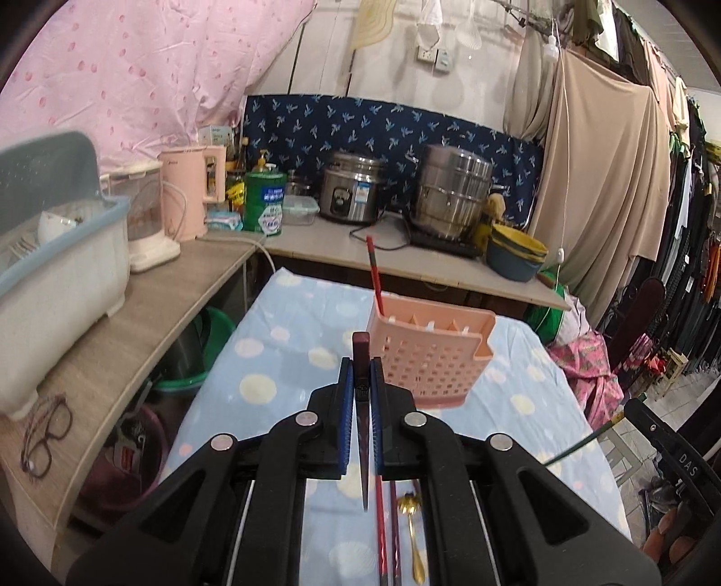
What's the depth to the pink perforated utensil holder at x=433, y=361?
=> 334 millimeters
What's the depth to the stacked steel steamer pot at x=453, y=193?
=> 841 millimeters
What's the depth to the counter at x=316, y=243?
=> 809 millimeters
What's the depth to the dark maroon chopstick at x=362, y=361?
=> 112 millimeters
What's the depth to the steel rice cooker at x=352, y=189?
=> 930 millimeters
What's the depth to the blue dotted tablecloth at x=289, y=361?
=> 408 millimeters
